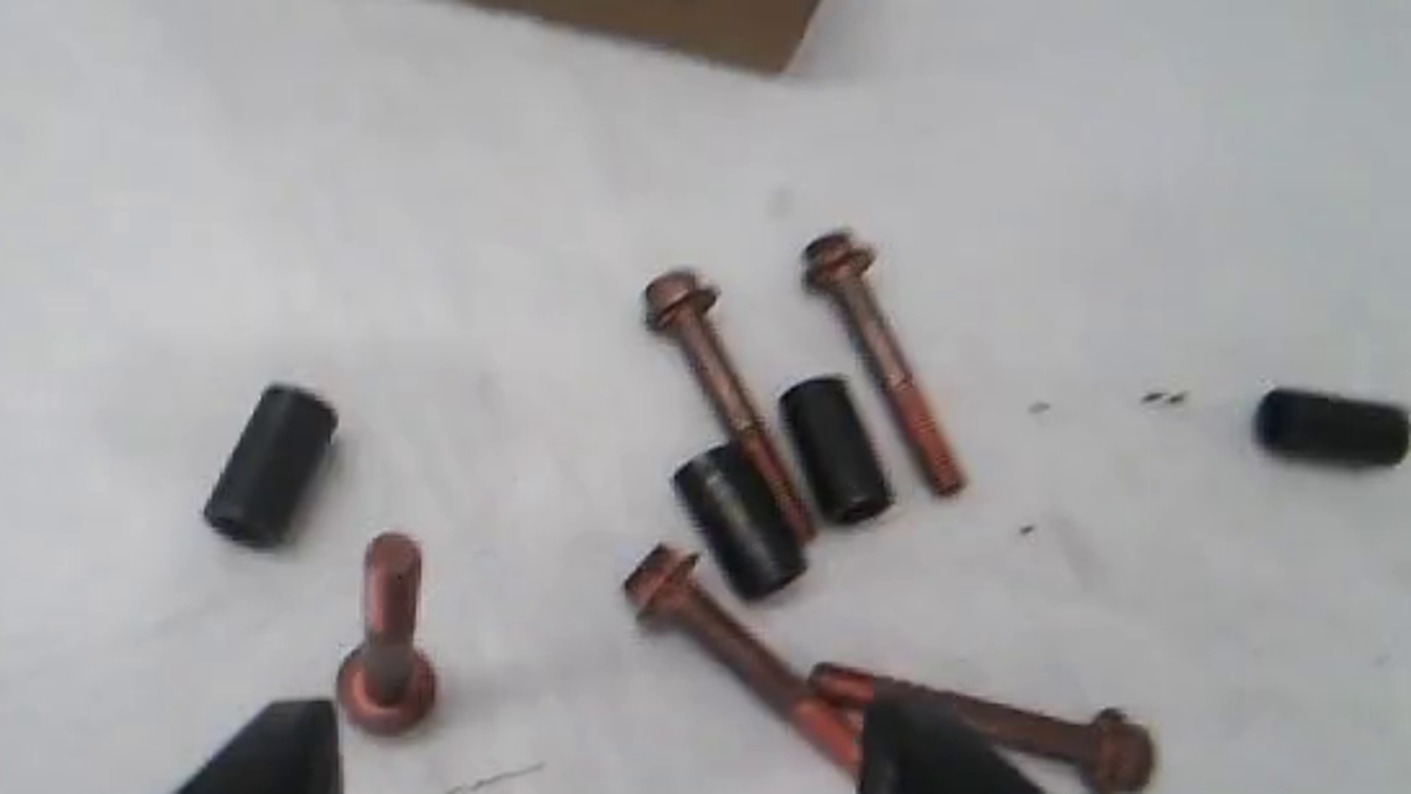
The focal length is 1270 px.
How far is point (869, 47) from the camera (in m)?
0.39
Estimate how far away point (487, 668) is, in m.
0.27
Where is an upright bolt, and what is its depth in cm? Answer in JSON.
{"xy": [388, 637], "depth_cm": 22.9}
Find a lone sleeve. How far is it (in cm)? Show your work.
Position in the image: (272, 464)
Edges: (235, 542), (311, 392)
Size in pixels = sqrt((311 - 235)^2 + (542 - 392)^2) = 168 px
Physical size ≈ 3.6 cm
Depth = focal length * physical size / size in pixels = 1270 * 3.6 / 168 = 27.2 cm
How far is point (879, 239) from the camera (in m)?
0.35
